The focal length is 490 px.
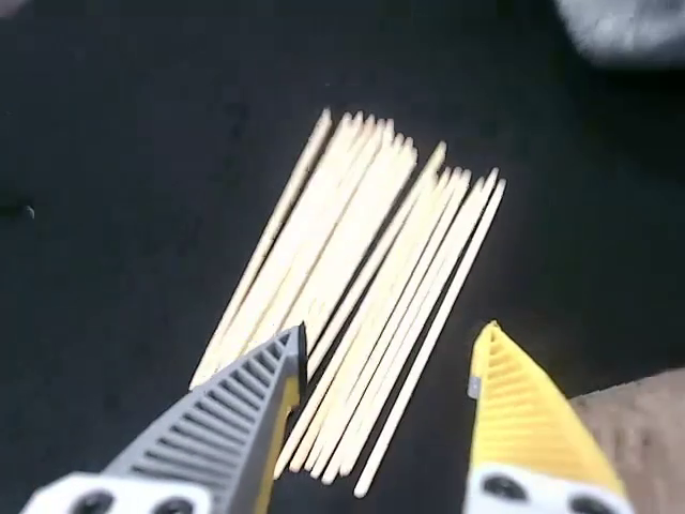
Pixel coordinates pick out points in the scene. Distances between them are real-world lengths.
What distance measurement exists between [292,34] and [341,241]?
6.49 inches

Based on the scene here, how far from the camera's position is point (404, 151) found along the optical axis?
0.310 m

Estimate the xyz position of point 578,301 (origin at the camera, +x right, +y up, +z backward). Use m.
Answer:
(0.137, -0.028, -0.270)

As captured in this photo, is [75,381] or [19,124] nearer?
[75,381]

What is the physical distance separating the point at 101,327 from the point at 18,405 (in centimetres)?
5.8

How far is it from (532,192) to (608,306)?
78 mm

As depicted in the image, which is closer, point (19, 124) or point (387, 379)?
point (387, 379)

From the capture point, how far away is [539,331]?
265 mm

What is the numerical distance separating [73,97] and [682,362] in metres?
0.407

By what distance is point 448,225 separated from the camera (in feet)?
0.950

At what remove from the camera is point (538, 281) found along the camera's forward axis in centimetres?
27.5

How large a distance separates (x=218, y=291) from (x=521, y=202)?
0.616 ft

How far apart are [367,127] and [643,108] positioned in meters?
0.178

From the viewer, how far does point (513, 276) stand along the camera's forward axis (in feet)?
0.909

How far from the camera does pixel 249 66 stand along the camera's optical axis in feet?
1.118

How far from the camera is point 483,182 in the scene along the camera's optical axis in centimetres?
30.0

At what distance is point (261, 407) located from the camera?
0.097 m

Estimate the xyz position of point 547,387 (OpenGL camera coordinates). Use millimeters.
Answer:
(46, -29, -104)

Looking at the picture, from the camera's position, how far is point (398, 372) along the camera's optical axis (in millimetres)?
258

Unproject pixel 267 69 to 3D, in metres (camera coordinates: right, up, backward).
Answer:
(-0.044, 0.126, -0.339)

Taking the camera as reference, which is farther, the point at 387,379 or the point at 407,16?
the point at 407,16
